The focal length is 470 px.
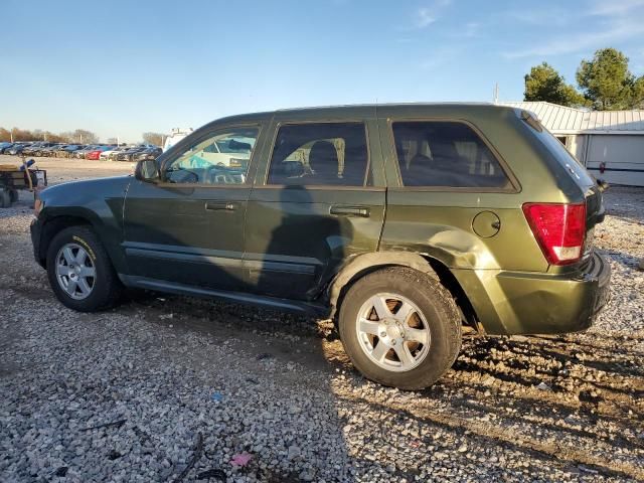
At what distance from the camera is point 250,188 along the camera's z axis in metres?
3.78

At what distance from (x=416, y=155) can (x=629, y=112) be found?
1183 inches

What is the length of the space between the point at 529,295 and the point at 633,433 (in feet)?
3.28

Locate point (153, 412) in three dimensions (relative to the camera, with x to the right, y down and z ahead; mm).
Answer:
(-1069, 1082, 2965)

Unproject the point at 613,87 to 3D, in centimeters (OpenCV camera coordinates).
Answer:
(2292, -1215, 3678)

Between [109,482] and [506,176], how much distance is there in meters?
2.86

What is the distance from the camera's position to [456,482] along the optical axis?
239 cm

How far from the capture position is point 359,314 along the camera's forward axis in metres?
3.36

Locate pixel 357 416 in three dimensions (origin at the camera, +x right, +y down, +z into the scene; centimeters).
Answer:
(23, 111, 298)

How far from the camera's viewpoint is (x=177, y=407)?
3033mm

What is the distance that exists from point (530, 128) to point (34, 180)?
15012 mm

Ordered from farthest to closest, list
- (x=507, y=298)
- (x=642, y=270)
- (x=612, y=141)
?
(x=612, y=141) → (x=642, y=270) → (x=507, y=298)

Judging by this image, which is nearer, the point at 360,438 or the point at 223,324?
the point at 360,438

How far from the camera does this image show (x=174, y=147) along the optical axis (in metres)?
4.19

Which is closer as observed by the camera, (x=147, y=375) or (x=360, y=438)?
(x=360, y=438)

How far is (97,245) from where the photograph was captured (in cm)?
451

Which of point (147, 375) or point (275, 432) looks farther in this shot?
point (147, 375)

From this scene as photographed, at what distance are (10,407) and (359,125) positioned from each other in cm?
304

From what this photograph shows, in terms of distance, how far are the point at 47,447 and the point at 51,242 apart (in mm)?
2747

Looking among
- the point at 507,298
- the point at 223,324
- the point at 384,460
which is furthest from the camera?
the point at 223,324

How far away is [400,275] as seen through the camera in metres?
3.23

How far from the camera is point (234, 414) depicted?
9.73 feet

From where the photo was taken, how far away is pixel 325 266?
3.47 metres
